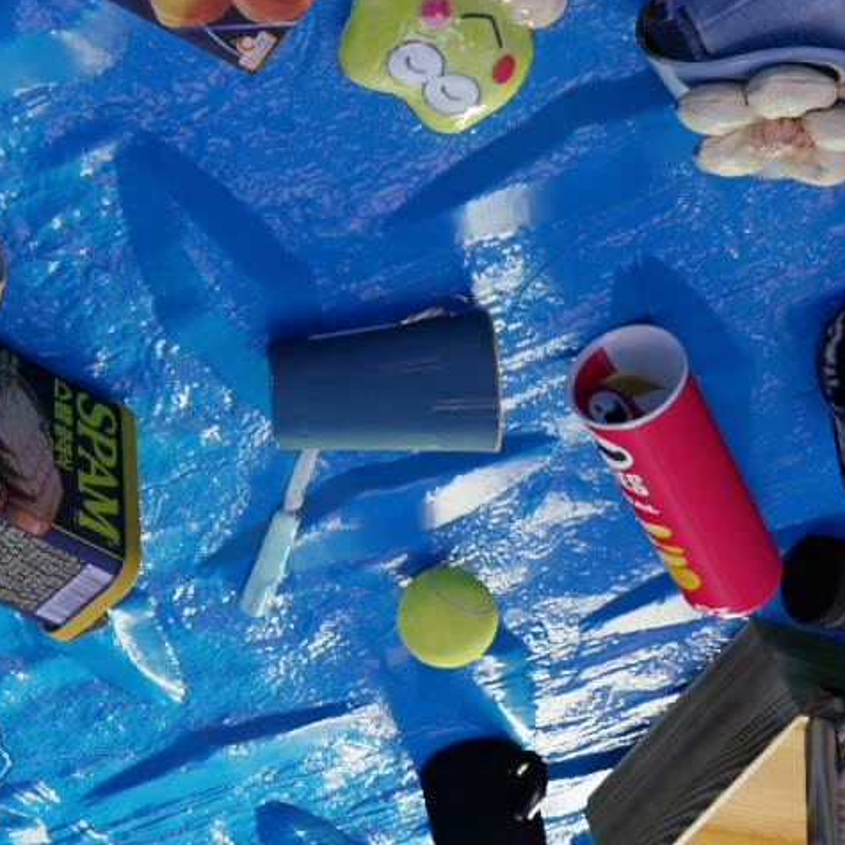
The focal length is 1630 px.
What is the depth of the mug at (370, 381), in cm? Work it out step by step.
Edge pixels: (269, 381), (499, 381)
True size across the line of sight ≈ 12.5 cm
Size in the image = 499 - 269 = 230 px
Depth = focal length · true size / size in the image = 1630 · 12.5 / 230 = 88.6 cm
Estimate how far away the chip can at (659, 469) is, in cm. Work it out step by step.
Edge pixels: (606, 332), (737, 616)
True size across the line of sight ≈ 18.8 cm
Size in the image = √((737 - 606)² + (616 - 332)²) = 313 px
Depth = focal length · true size / size in the image = 1630 · 18.8 / 313 = 97.9 cm
